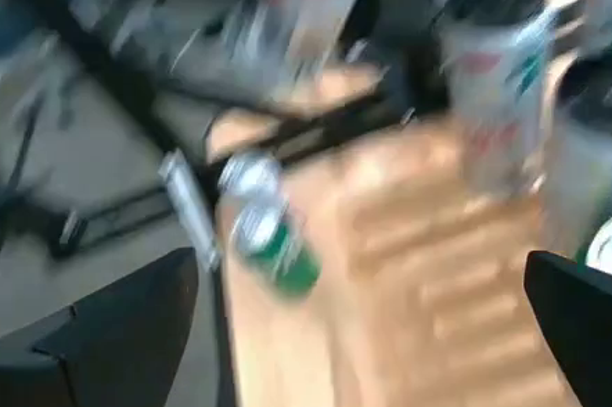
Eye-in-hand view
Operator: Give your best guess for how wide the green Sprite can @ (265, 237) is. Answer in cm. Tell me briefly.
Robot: The green Sprite can @ (265, 237): about 5.9 cm.
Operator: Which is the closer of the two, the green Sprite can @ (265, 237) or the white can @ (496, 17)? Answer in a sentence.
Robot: The white can is closer.
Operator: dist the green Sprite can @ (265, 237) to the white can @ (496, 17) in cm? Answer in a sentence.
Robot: I get 30.4 cm.
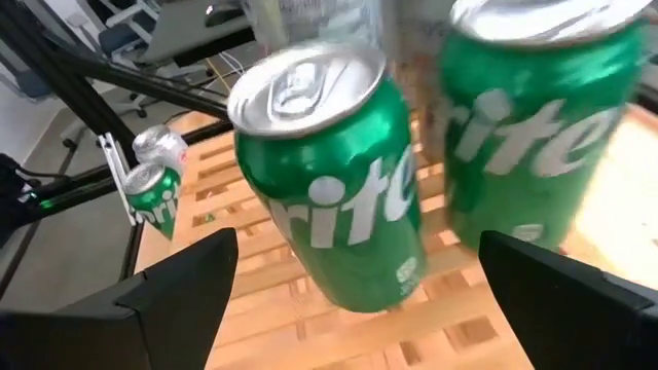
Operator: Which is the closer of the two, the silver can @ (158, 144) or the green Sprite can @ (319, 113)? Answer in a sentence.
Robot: The green Sprite can is closer.
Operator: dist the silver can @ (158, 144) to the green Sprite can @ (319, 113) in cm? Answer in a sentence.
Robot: I get 41.8 cm.
